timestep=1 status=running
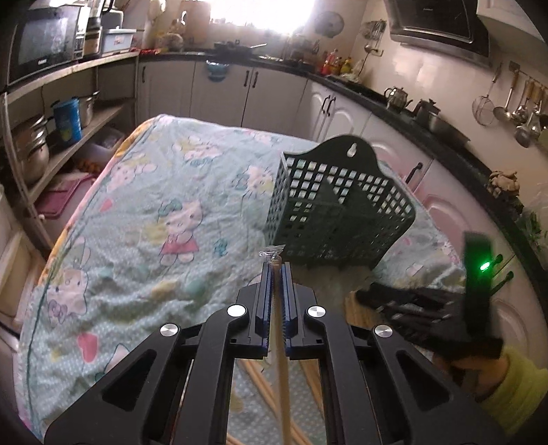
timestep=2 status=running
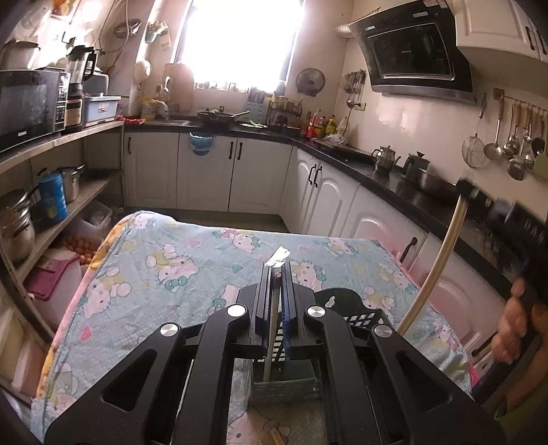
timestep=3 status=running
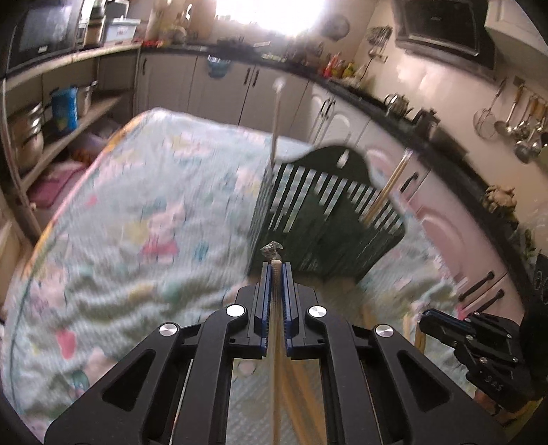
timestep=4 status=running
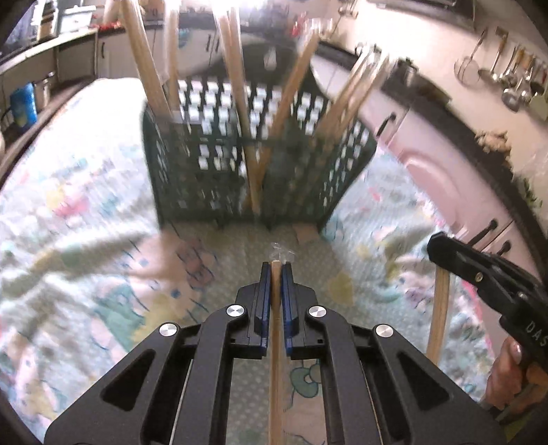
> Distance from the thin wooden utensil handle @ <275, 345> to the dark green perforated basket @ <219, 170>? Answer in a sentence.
The distance from the dark green perforated basket @ <219, 170> to the thin wooden utensil handle @ <275, 345> is 0.12 m.
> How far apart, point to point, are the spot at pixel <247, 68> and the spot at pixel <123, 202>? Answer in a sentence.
The distance separating the spot at pixel <247, 68> and the spot at pixel <123, 202> is roughly 0.18 m.
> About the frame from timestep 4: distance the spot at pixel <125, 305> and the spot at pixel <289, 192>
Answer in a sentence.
Measured point to point, the spot at pixel <125, 305> and the spot at pixel <289, 192> are 0.17 m apart.
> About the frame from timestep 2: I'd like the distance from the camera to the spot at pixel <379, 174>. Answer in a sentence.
In camera coordinates, the spot at pixel <379, 174> has a depth of 0.90 m.
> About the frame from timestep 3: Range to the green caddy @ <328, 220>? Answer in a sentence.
Measured from the camera, the green caddy @ <328, 220> is 0.21 m away.
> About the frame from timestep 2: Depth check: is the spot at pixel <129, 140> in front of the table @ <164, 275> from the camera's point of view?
No
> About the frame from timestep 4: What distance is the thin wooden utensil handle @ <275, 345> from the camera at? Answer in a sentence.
The camera sees the thin wooden utensil handle @ <275, 345> at a depth of 0.11 m.
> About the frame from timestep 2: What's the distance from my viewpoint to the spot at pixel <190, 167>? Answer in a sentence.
The spot at pixel <190, 167> has a depth from the camera of 1.42 m.
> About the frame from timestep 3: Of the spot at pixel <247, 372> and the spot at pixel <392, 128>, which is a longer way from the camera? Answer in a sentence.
Given the spot at pixel <247, 372> and the spot at pixel <392, 128>, the farther one from the lens is the spot at pixel <392, 128>.
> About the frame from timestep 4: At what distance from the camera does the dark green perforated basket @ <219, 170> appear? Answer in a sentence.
Relative to the camera, the dark green perforated basket @ <219, 170> sits at a depth of 0.15 m.
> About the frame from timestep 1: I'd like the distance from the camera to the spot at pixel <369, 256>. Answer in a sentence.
The spot at pixel <369, 256> is at a depth of 0.29 m.
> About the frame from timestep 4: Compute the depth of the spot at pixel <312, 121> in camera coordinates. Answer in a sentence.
The distance from the camera to the spot at pixel <312, 121> is 0.21 m.
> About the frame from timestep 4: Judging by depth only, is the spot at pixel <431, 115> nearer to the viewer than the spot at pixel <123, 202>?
No
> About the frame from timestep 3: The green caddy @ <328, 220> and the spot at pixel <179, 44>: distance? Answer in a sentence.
A string stretched from the green caddy @ <328, 220> to the spot at pixel <179, 44> would measure 1.93 m.
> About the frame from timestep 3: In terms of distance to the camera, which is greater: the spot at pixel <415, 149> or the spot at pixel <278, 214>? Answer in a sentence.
Looking at the spot at pixel <415, 149> and the spot at pixel <278, 214>, the one further back is the spot at pixel <415, 149>.
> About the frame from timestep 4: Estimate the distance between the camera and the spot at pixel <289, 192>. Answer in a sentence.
The distance from the camera to the spot at pixel <289, 192> is 0.19 m.
